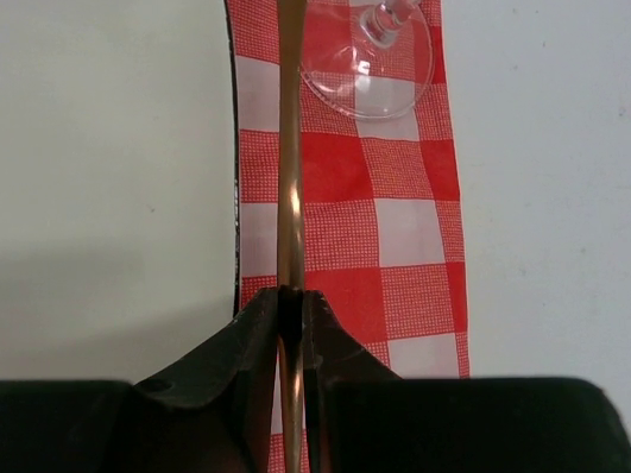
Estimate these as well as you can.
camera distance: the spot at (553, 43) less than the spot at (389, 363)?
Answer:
no
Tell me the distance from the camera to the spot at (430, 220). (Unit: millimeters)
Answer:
198 mm
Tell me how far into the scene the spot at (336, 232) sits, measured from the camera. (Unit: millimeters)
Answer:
183 mm
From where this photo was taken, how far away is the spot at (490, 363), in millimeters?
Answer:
233 mm
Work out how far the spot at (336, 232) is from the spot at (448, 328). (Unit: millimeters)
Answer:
62 mm
